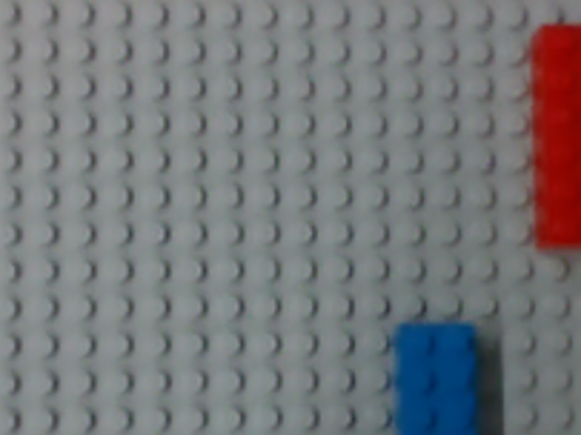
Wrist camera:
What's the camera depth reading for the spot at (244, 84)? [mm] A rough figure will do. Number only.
282

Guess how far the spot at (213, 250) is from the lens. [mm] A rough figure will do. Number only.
277

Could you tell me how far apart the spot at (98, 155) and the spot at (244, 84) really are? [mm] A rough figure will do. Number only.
35

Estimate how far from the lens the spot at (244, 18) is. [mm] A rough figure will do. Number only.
285

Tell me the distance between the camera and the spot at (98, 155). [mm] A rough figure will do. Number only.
278

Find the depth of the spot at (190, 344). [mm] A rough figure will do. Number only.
272

